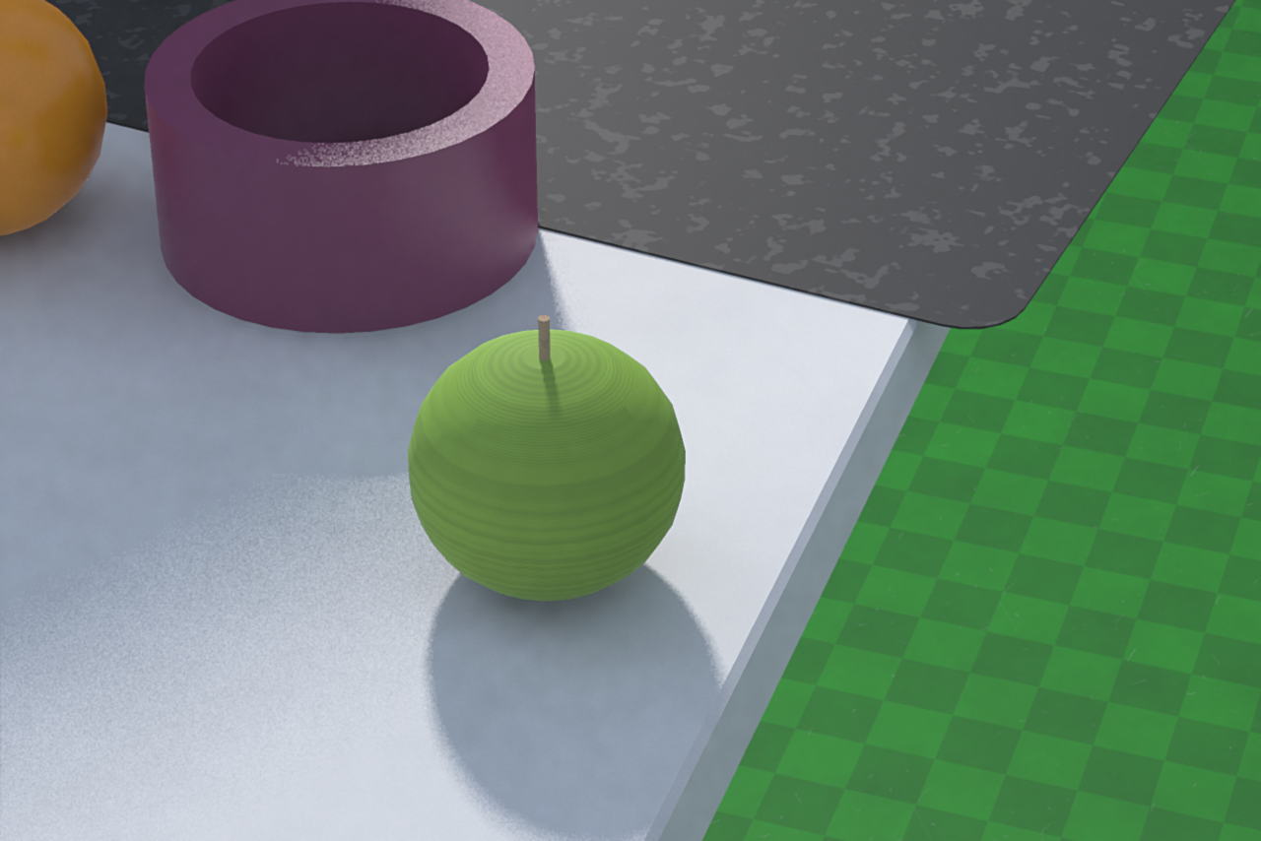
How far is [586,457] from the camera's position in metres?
0.663

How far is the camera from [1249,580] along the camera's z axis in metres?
2.048

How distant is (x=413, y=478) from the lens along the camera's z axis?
682mm

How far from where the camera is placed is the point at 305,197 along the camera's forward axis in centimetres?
76.5

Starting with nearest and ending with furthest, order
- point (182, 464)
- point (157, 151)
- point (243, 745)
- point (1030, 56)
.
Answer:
point (243, 745) → point (182, 464) → point (157, 151) → point (1030, 56)

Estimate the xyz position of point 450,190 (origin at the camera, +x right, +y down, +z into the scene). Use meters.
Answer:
(-0.044, -0.057, 0.775)

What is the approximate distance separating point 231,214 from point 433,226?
0.050 metres

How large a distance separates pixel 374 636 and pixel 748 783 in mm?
1215

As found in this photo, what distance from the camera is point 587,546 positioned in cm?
66.9

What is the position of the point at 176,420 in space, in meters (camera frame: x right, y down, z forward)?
(-0.109, 0.000, 0.756)

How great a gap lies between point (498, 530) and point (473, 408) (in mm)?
27

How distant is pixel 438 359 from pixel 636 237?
0.075 meters

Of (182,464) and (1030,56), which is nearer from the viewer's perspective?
(182,464)

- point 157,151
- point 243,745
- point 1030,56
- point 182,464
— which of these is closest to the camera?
point 243,745

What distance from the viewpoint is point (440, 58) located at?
83.2 centimetres

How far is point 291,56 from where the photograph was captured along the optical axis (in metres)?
0.837

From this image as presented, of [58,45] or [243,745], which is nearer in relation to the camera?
[243,745]

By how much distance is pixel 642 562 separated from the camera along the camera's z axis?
0.689 meters

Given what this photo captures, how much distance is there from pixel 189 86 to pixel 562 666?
203 millimetres

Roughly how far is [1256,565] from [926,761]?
30.3cm

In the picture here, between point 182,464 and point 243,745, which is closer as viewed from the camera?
point 243,745

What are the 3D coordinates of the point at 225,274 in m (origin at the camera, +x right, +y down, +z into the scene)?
(-0.102, -0.037, 0.787)

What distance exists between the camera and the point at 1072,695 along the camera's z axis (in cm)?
195.1
